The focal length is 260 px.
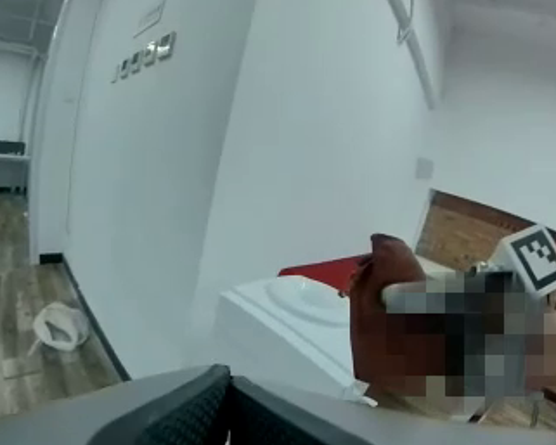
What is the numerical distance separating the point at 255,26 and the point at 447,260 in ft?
8.690

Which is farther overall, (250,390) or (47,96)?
(47,96)

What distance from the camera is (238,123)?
0.613m

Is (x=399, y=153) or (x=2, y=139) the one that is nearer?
(x=399, y=153)

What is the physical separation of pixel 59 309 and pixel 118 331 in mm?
560

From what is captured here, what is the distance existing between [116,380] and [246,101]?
1.281 m

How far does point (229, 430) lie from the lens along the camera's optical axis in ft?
0.288

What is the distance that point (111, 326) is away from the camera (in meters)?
1.027

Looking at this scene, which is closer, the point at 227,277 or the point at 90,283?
the point at 227,277

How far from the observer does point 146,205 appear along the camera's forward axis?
2.660 ft

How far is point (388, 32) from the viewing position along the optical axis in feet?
3.926

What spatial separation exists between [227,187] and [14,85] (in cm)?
542.1

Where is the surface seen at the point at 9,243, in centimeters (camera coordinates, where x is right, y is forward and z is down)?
(-258.9, 174.0, 12.9)

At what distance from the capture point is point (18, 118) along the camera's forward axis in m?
3.108

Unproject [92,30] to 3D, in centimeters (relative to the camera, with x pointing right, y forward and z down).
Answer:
(-132.1, 147.9, -154.6)

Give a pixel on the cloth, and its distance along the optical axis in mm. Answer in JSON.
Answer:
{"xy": [385, 314], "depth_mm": 242}

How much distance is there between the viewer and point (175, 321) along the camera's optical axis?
69.1 centimetres

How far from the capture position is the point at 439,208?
250.6 cm
